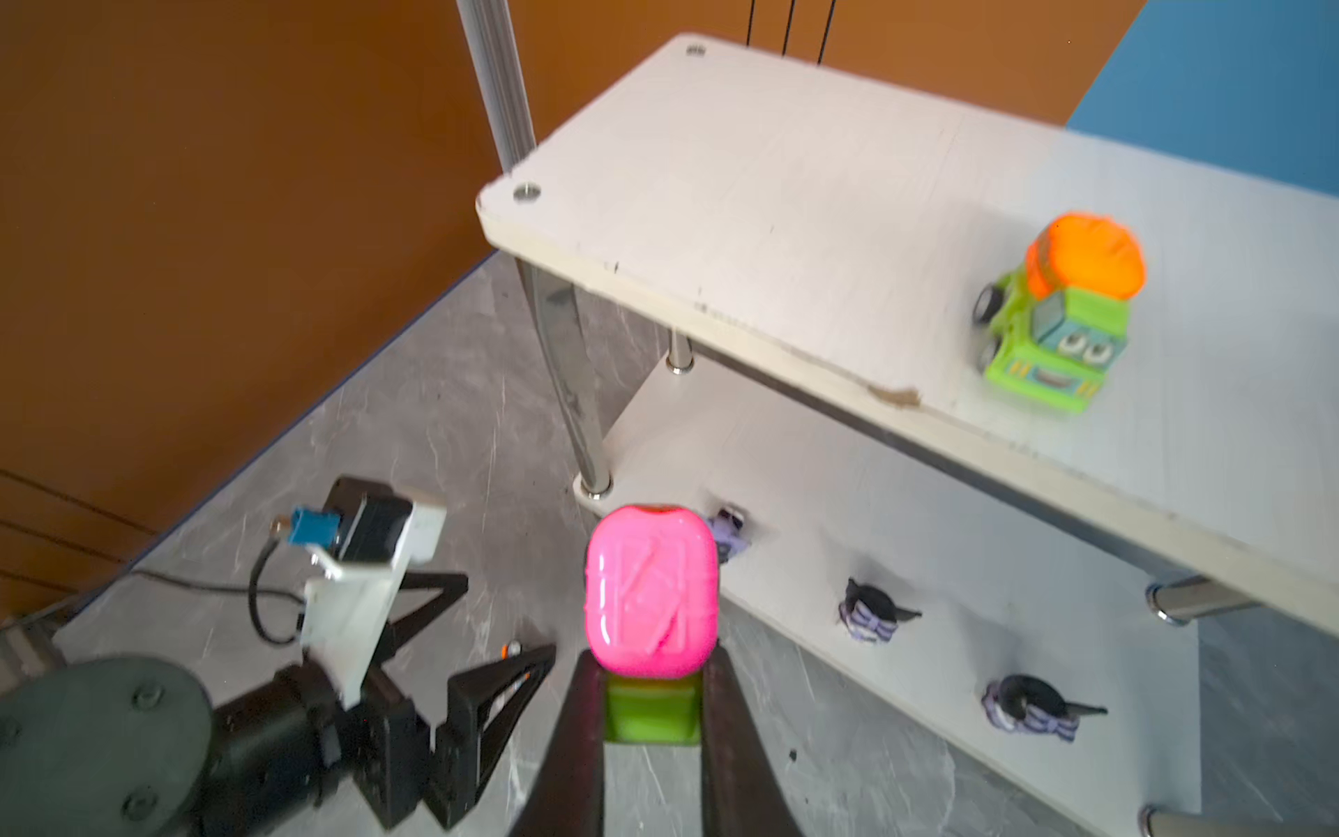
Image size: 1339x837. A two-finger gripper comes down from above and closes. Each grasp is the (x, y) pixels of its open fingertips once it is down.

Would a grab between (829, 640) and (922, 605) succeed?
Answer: Yes

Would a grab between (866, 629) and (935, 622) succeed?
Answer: No

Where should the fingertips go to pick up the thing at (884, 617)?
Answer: [[850, 565], [886, 677]]

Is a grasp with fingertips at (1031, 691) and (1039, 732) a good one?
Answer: No

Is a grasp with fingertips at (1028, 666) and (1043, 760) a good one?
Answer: Yes

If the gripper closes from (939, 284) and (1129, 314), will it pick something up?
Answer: Yes

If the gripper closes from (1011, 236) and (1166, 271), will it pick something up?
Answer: No

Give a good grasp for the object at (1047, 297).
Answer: [[960, 313], [1127, 354]]

